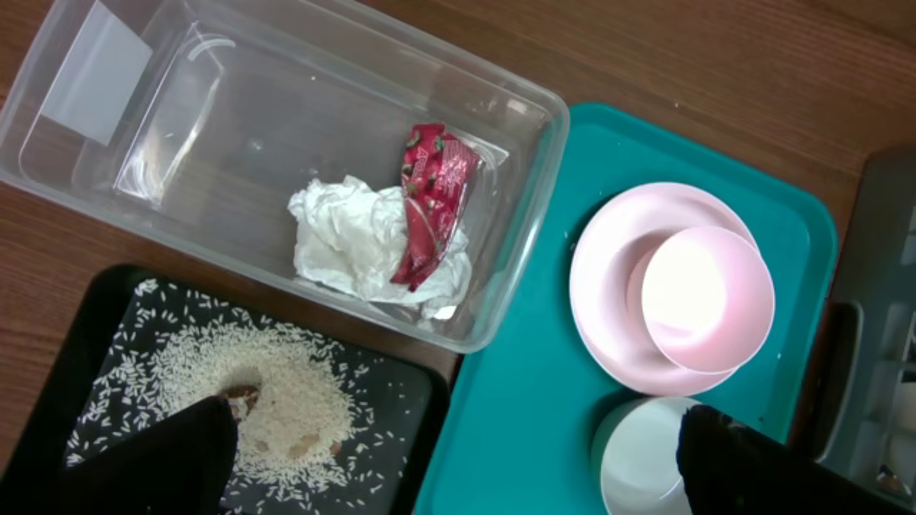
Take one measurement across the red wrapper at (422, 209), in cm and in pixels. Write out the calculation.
Actual size ≈ 12.1 cm
Opposite edges: (398, 282), (449, 134)
Apparent size = sqrt((449 - 398)^2 + (282 - 134)^2) = 157 px
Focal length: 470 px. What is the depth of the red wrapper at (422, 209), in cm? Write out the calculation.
Distance = focal length * actual size / apparent size = 470 * 12.1 / 157 = 36.2 cm
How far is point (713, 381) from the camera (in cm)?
39.9
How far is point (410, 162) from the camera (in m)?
0.369
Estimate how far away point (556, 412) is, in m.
0.401
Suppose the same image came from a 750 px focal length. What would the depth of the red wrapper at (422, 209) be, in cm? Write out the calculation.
Distance = focal length * actual size / apparent size = 750 * 12.1 / 157 = 57.8 cm
